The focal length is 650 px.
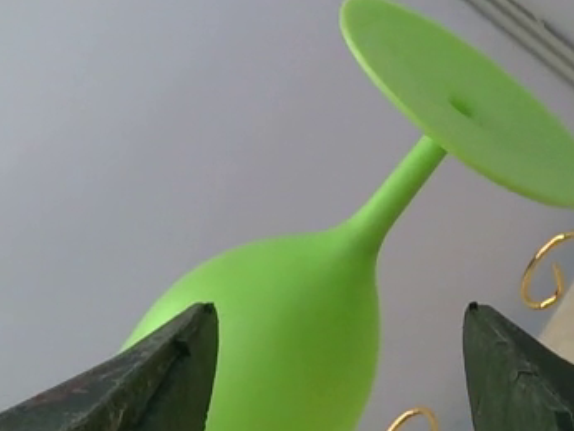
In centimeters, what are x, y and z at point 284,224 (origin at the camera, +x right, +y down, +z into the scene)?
(-0.1, 1.3, 88.8)

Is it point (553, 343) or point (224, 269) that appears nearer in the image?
point (224, 269)

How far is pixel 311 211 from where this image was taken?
2.924ft

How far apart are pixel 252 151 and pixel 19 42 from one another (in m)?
0.314

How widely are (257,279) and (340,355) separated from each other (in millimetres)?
32

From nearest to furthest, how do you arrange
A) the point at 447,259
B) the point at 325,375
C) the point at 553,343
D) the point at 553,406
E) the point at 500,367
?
1. the point at 553,406
2. the point at 500,367
3. the point at 325,375
4. the point at 553,343
5. the point at 447,259

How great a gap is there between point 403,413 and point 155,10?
2.114 feet

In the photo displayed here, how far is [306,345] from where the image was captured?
182 millimetres

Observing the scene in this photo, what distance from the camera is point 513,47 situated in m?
0.898

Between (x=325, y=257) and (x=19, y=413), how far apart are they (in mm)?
109

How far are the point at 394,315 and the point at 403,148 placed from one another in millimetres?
237

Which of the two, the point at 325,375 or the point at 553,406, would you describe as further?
the point at 325,375

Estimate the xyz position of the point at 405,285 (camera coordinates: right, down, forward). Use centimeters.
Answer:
(17.0, 10.0, 91.2)

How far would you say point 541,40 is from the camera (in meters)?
0.884

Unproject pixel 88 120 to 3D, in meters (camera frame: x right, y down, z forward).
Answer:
(-0.247, -0.120, 0.851)

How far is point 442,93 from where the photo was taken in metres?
0.150

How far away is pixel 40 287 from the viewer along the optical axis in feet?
2.822

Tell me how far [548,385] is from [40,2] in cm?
86.8

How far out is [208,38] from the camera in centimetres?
85.9

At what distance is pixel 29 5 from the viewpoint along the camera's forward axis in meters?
0.835

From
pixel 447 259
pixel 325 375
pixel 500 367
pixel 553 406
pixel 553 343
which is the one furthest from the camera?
pixel 447 259

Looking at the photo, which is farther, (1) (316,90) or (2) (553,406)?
(1) (316,90)

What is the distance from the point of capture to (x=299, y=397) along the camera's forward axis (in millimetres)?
186
